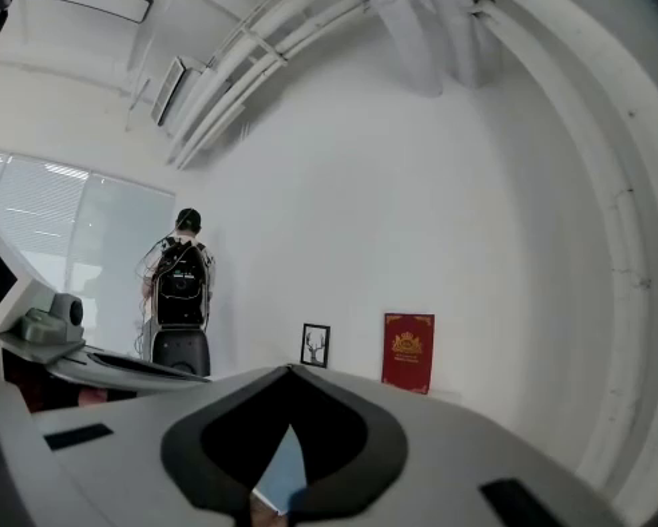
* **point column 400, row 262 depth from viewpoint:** 30.3 in
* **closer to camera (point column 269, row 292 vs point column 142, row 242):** Point column 269, row 292
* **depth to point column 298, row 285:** 40.6 in
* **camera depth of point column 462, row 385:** 22.3 in
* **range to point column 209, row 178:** 82.3 in
